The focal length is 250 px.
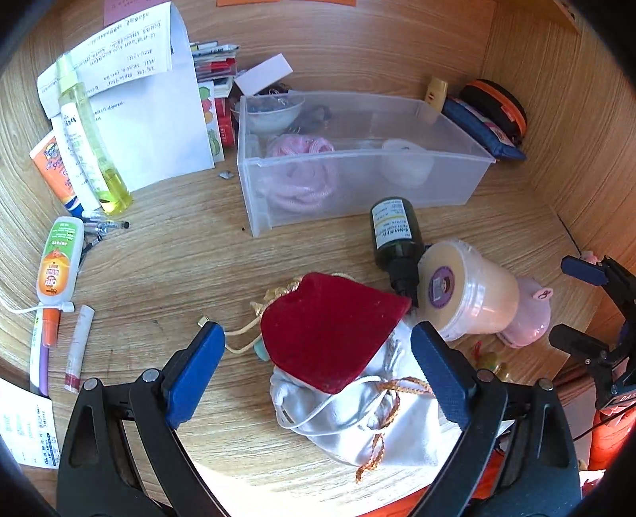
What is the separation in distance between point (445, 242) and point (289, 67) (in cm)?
28.0

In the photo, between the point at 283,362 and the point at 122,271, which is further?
the point at 122,271

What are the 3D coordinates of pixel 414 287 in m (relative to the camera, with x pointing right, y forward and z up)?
(0.068, 0.163, -0.021)

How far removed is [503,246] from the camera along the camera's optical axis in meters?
0.223

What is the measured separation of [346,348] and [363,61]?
0.430 meters

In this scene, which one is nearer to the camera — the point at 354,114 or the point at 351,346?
the point at 351,346

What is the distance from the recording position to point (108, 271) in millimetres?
178

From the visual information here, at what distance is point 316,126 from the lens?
0.985 ft

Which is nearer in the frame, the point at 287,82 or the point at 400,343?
the point at 400,343

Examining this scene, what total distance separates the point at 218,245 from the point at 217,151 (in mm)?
144

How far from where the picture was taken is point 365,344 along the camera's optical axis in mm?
112

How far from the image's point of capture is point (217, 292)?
177 mm

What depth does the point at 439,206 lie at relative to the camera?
0.250m

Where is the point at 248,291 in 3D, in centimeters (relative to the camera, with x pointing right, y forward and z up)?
(-5.3, 18.0, -2.6)

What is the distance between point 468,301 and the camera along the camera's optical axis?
4.58 inches

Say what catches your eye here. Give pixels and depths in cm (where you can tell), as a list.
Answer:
- pink cord (302,175)
- white drawstring bag (358,422): 9.1 cm
- red velvet pouch (330,330): 12.1 cm

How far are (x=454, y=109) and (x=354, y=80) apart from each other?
0.639 feet

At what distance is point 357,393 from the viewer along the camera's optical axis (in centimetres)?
9.8
